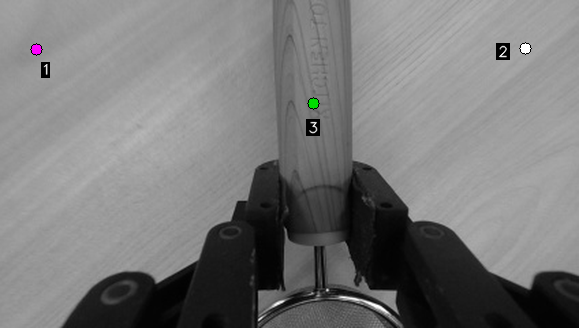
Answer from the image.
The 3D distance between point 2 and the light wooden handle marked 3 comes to 12.0 cm.
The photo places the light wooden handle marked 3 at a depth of 8.9 cm.
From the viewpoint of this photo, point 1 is 12.2 cm away.
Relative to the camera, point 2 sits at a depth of 13.8 cm.
